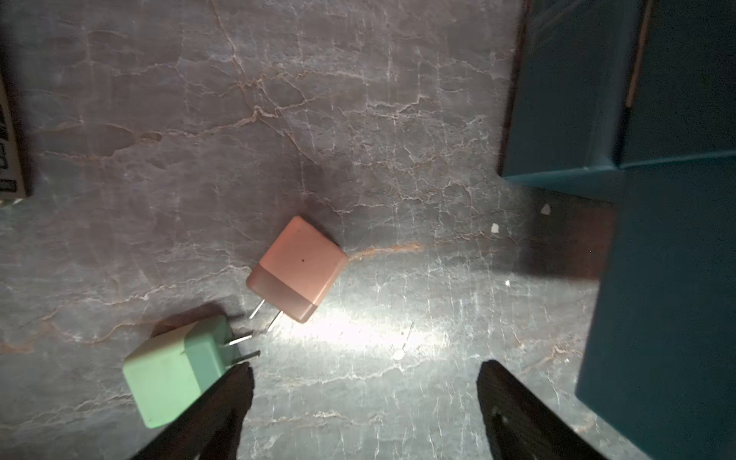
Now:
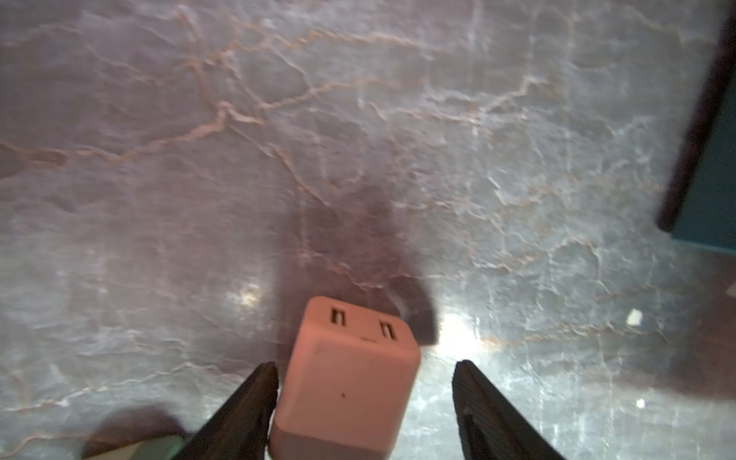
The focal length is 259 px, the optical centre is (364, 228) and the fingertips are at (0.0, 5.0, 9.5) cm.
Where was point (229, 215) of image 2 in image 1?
[259, 169]
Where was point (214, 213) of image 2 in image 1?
[249, 169]
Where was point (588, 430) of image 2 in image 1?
[480, 302]
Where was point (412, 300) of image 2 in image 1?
[367, 220]
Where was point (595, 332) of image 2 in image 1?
[474, 237]
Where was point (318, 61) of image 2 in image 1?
[309, 85]
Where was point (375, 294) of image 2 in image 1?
[345, 217]
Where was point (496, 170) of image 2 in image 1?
[408, 144]
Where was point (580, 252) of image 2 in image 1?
[459, 189]
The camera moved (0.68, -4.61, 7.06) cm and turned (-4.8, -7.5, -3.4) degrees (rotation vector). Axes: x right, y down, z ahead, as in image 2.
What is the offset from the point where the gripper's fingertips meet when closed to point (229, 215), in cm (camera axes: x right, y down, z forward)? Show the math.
In image 1: (259, 169)
Lens distortion: small, but non-square pixels can throw off triangulation
Depth by eye ≈ 9.3 cm
Right of the camera = (x − centre x) × depth / focal length = (229 − 364) × 9.3 / 259 = -4.8 cm
Down from the camera = (y − centre y) × depth / focal length = (215 − 228) × 9.3 / 259 = -0.5 cm
From the fingertips = (right, down, depth) − fingertips = (-4.8, -0.5, 9.3) − (0.0, 5.0, 9.5) = (-4.8, -5.5, -0.2) cm
Between the fingers? no
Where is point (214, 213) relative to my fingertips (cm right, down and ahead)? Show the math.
In image 1: (249, 169)
Lens distortion: small
Corrected for the turn = (249, 169) rotated by (4.8, 7.5, 3.4) degrees = (290, 143)
Disparity in x = 290 − 214 = 76 px
Pixels from centre = 290 − 364 = -74 px
Depth = (focal length × move right − pixels from centre × move ahead) / disparity = (259 × 0.68 − (-74) × 7.06) / 76 = (176.12 − (-522.44)) / 76 = 698.56 / 76 = 9.2 cm
Right of the camera = (x − centre x) × depth / focal length = (214 − 364) × 9.2 / 259 = -5.3 cm
Down from the camera = (y − centre y) × depth / focal length = (213 − 228) × 9.2 / 259 = -0.5 cm
From the fingertips = (right, down, depth) − fingertips = (-5.3, -0.5, 9.2) − (0.0, 5.0, 9.5) = (-5.3, -5.5, -0.3) cm
Between the fingers? no
